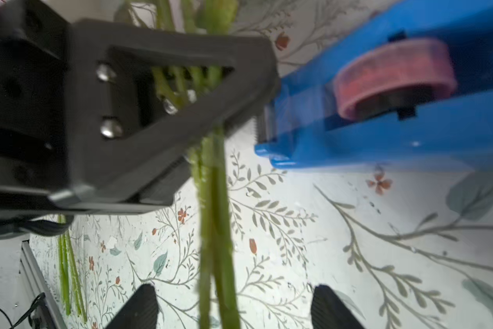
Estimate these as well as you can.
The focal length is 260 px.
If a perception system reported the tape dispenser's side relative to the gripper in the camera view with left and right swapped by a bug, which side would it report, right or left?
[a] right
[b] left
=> b
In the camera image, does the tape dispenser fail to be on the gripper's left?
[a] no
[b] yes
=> b
